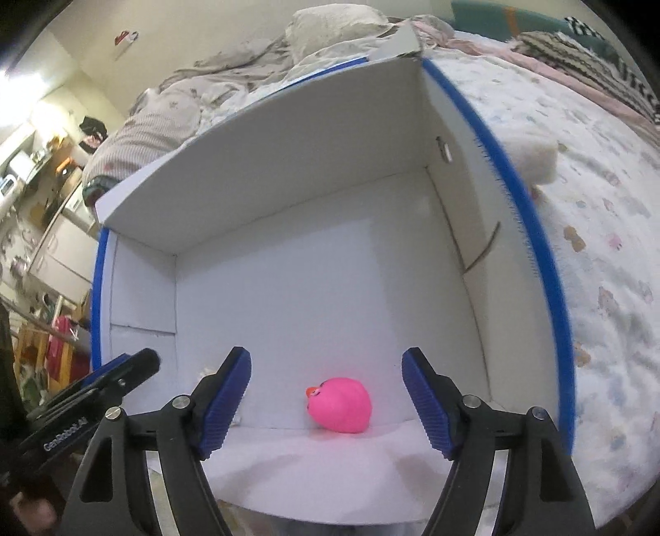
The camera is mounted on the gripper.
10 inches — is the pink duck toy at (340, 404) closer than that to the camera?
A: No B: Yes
B: Yes

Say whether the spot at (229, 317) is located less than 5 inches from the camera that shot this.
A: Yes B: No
B: No

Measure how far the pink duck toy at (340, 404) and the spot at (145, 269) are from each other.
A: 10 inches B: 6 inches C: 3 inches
A: 10 inches

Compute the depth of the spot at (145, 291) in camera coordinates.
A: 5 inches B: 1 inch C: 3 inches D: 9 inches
D: 9 inches

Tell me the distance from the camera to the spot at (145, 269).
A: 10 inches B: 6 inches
A: 10 inches

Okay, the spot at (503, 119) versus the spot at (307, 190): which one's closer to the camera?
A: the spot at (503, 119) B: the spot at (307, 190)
B: the spot at (307, 190)

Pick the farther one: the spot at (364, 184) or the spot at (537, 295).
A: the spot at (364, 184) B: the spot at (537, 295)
A: the spot at (364, 184)

